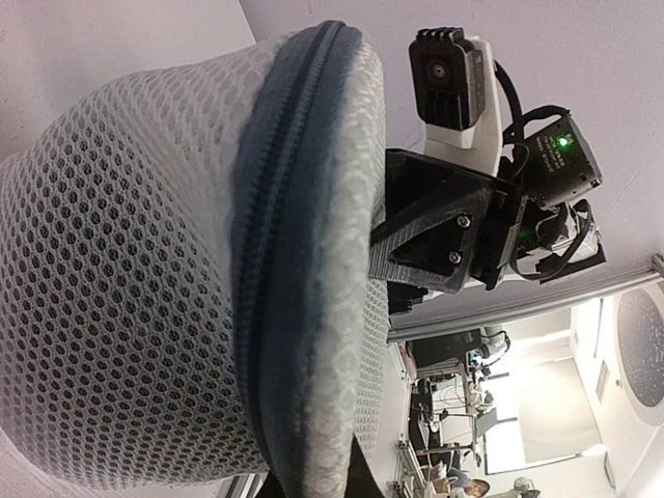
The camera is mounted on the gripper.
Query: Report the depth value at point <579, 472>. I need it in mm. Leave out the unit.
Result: 3136
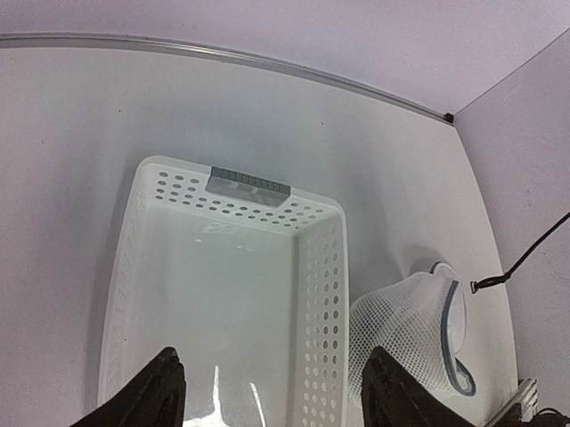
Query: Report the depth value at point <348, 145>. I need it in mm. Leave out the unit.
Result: 482
